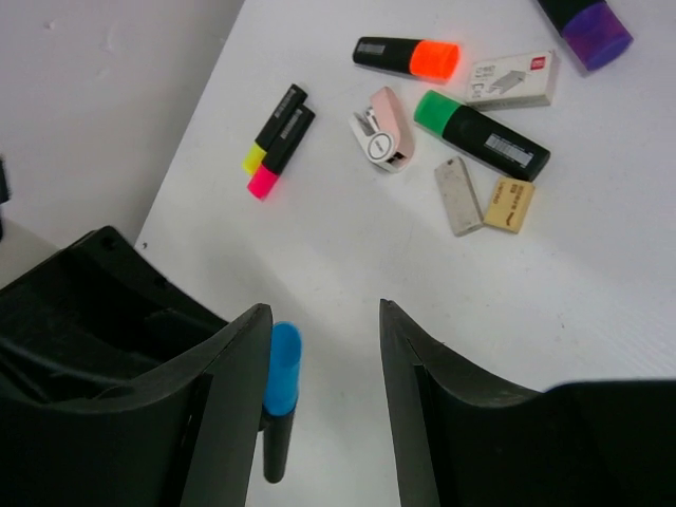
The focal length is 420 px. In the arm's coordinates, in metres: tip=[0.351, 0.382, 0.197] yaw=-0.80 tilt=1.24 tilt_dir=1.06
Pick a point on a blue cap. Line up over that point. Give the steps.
Blue cap: pixel (280, 398)
Spot straight below the gripper: (494, 334)
Offset right in the image ≈ -0.040 m
Offset up in the image ≈ -0.032 m
Image right, in the arm's axes = (cos(yaw), sin(yaw)) = (cos(-0.80), sin(-0.80)) = (0.697, -0.717)
Image up, in the arm's axes = (-sin(yaw), cos(yaw)) = (0.717, 0.697)
Move = offset right × image right + offset up × image up = -0.040 × (0.697, -0.717) + (-0.032) × (0.717, 0.697) = (-0.051, 0.006) m
New position = tip + move = (0.351, 0.382) + (-0.051, 0.006) = (0.300, 0.388) m
Distance to move = √((-0.051)² + 0.006²) = 0.051 m
Lined up to begin with (within 0.02 m)? 0.051 ≥ 0.02, so no
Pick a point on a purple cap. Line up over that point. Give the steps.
Purple cap: pixel (595, 34)
Spot straight below the gripper: (494, 334)
Offset right in the image ≈ 0.087 m
Offset up in the image ≈ 0.166 m
Image right, in the arm's axes = (cos(yaw), sin(yaw)) = (cos(-0.80), sin(-0.80)) = (0.697, -0.717)
Image up, in the arm's axes = (-sin(yaw), cos(yaw)) = (0.717, 0.697)
Move = offset right × image right + offset up × image up = 0.087 × (0.697, -0.717) + 0.166 × (0.717, 0.697) = (0.180, 0.053) m
New position = tip + move = (0.351, 0.382) + (0.180, 0.053) = (0.531, 0.435) m
Distance to move = √(0.180² + 0.053²) = 0.188 m
Lined up to begin with (within 0.02 m)? 0.188 ≥ 0.02, so no
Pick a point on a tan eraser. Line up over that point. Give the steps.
Tan eraser: pixel (512, 194)
Spot straight below the gripper: (494, 334)
Offset right in the image ≈ 0.027 m
Offset up in the image ≈ 0.085 m
Image right, in the arm's axes = (cos(yaw), sin(yaw)) = (cos(-0.80), sin(-0.80)) = (0.697, -0.717)
Image up, in the arm's axes = (-sin(yaw), cos(yaw)) = (0.717, 0.697)
Move = offset right × image right + offset up × image up = 0.027 × (0.697, -0.717) + 0.085 × (0.717, 0.697) = (0.080, 0.040) m
New position = tip + move = (0.351, 0.382) + (0.080, 0.040) = (0.431, 0.422) m
Distance to move = √(0.080² + 0.040²) = 0.089 m
Lined up to begin with (within 0.02 m)? 0.089 ≥ 0.02, so no
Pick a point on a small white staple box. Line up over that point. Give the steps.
Small white staple box: pixel (510, 81)
Spot straight below the gripper: (494, 334)
Offset right in the image ≈ 0.037 m
Offset up in the image ≈ 0.160 m
Image right, in the arm's axes = (cos(yaw), sin(yaw)) = (cos(-0.80), sin(-0.80)) = (0.697, -0.717)
Image up, in the arm's axes = (-sin(yaw), cos(yaw)) = (0.717, 0.697)
Move = offset right × image right + offset up × image up = 0.037 × (0.697, -0.717) + 0.160 × (0.717, 0.697) = (0.141, 0.085) m
New position = tip + move = (0.351, 0.382) + (0.141, 0.085) = (0.492, 0.467) m
Distance to move = √(0.141² + 0.085²) = 0.165 m
Lined up to begin with (within 0.02 m)? 0.165 ≥ 0.02, so no
